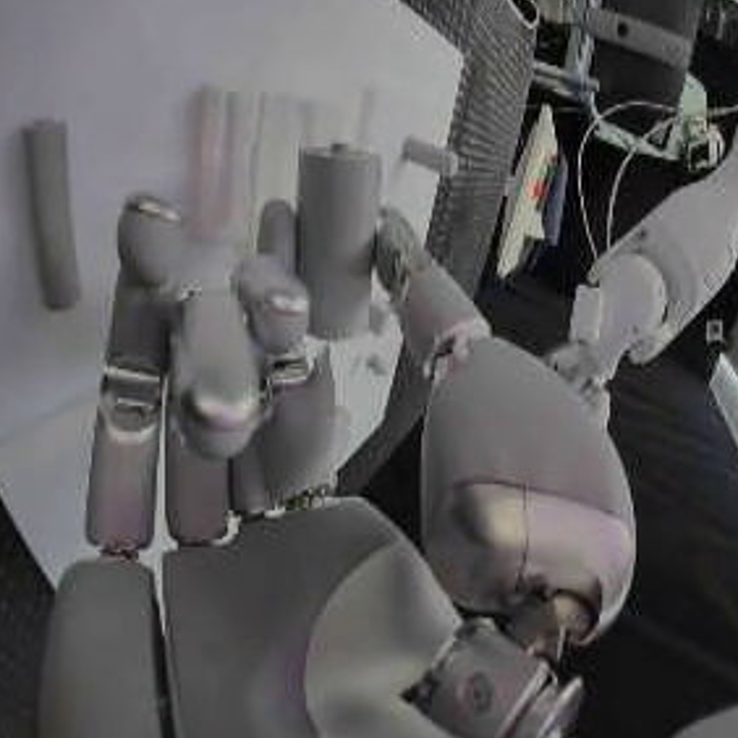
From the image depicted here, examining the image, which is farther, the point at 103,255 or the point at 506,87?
the point at 506,87

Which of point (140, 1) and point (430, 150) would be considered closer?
point (140, 1)

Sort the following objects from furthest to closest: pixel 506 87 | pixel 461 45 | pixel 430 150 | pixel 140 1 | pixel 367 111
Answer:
1. pixel 506 87
2. pixel 461 45
3. pixel 430 150
4. pixel 367 111
5. pixel 140 1

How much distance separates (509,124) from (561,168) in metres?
1.219

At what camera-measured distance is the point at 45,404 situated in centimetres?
10.6

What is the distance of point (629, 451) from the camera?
4.877 feet

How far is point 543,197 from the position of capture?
1412 millimetres

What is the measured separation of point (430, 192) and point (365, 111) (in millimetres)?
148

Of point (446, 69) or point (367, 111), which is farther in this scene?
point (446, 69)

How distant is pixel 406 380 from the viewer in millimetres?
523

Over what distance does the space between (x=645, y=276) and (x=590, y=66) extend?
38.54 inches

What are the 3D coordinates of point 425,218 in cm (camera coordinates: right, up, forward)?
(5.9, 12.1, 34.1)

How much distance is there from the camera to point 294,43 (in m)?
0.132

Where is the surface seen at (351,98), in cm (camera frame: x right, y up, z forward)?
(-0.8, 12.6, 17.9)

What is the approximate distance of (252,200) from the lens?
0.476ft

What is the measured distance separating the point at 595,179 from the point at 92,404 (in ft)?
8.224

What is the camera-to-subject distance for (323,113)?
16.4 centimetres

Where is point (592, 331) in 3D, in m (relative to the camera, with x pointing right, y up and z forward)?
(0.228, 0.024, 0.319)

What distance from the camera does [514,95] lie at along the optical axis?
461 millimetres

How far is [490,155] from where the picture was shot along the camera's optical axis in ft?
1.511

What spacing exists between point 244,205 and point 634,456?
76.76 inches

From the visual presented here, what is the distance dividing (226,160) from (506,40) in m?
0.428

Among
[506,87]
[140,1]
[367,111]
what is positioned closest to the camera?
[140,1]
